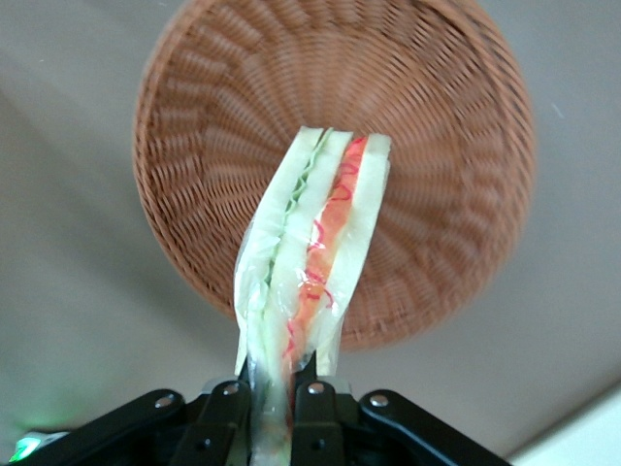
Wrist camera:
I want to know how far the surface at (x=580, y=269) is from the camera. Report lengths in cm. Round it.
Roughly 32cm.
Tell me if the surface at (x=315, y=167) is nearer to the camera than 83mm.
No
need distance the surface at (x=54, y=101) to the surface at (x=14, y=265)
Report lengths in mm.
I'd say 203mm.
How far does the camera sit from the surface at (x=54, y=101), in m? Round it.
Close to 0.35m.
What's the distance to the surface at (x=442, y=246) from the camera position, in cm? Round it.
It's about 31cm away.
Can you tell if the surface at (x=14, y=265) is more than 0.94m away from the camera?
No
